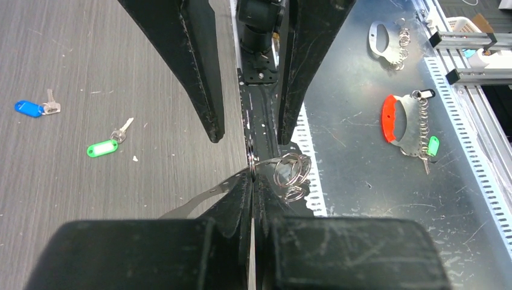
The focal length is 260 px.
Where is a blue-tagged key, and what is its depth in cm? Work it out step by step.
Position in the image: (25, 107)
Endpoints: (15, 103), (42, 113)
Size in the image = sqrt((42 - 15)^2 + (113 - 103)^2) = 29 px
Actual size: about 5.0 cm
Distance = focal length * actual size / size in the image = 260 * 5.0 / 29 = 44.8 cm
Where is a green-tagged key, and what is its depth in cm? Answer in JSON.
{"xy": [98, 149], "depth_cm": 43.4}
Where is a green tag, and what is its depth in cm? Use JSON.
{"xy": [434, 141], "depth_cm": 54.1}
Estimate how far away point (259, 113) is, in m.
0.510
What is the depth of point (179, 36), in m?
0.085
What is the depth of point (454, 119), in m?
0.577
